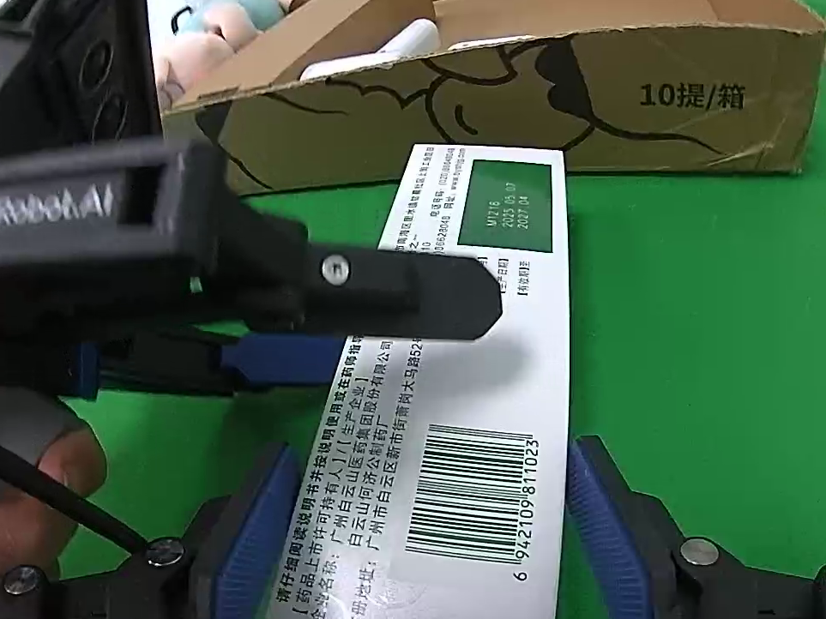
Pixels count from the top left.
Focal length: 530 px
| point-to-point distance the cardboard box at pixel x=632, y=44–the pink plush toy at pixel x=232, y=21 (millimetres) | 312 |
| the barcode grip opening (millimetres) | 25 |
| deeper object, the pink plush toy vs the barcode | pink plush toy |
